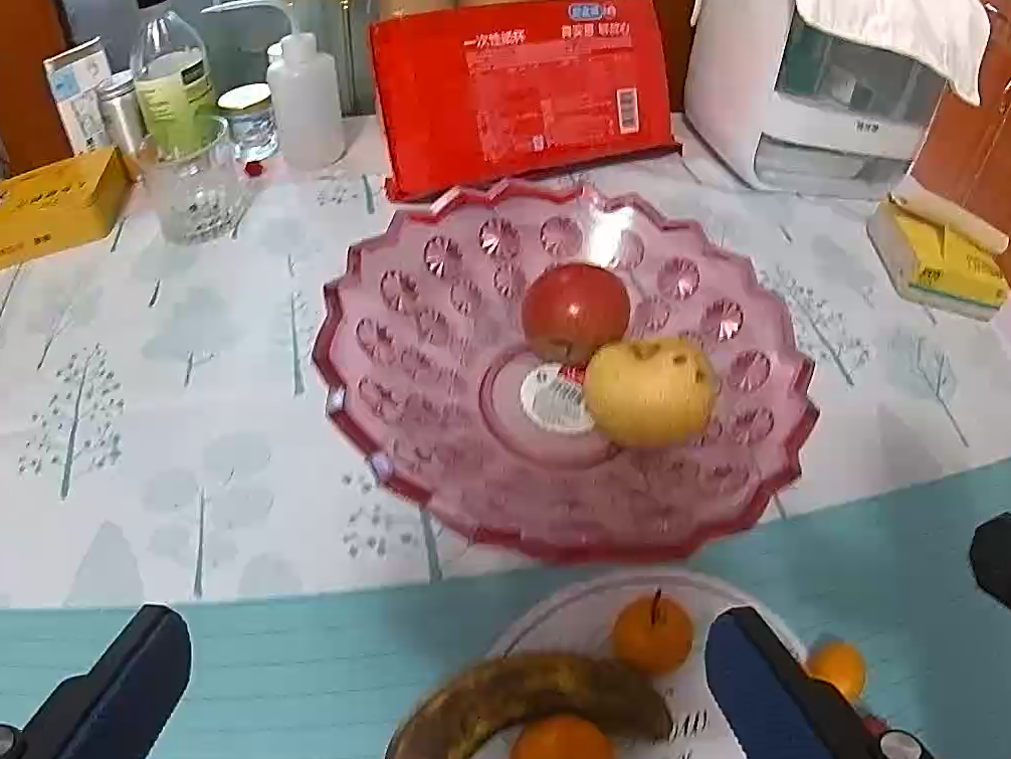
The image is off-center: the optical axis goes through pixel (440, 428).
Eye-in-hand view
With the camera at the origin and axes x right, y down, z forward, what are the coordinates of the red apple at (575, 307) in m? (0.078, -0.074, 0.345)
